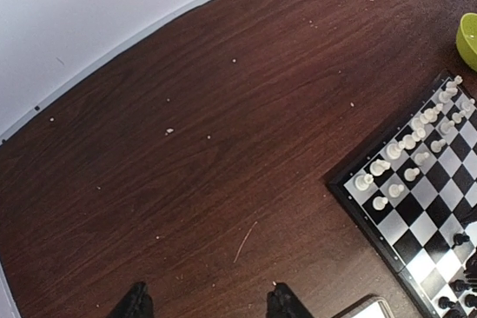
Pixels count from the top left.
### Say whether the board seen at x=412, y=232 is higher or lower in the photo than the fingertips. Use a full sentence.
The board seen at x=412, y=232 is higher in the photo.

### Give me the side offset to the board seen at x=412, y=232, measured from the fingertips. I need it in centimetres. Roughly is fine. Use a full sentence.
The lateral move that lines the hand up with the board seen at x=412, y=232 is 24 cm right.

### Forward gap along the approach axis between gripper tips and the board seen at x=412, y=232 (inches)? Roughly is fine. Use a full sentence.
Along where the gripper points, the separation between its tips and the board seen at x=412, y=232 is 6 in.

